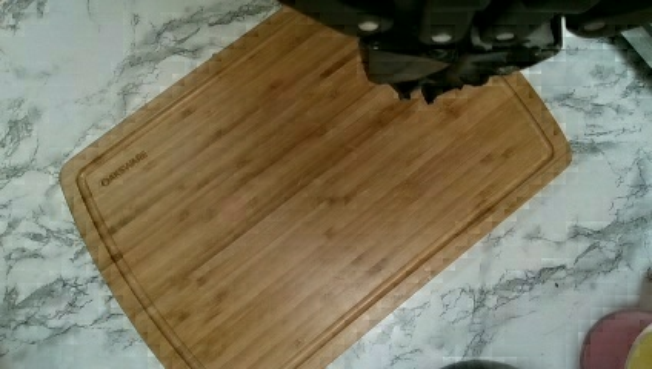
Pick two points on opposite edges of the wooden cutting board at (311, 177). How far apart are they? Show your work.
Real size ≈ 29.5 cm
Edge pixels: (220, 52), (402, 302)
Size in pixels = √((402 − 220)² + (302 − 52)²) = 309 px
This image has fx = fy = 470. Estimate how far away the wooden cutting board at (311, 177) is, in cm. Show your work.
Distance from the camera = focal length × real size ÷ size in pixels = 470 × 29.5 ÷ 309 = 44.9 cm
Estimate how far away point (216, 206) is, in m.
0.437
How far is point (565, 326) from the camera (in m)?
0.420
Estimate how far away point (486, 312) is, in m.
0.423
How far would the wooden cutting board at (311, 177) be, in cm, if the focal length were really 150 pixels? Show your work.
Distance from the camera = focal length × real size ÷ size in pixels = 150 × 29.5 ÷ 309 = 14.3 cm
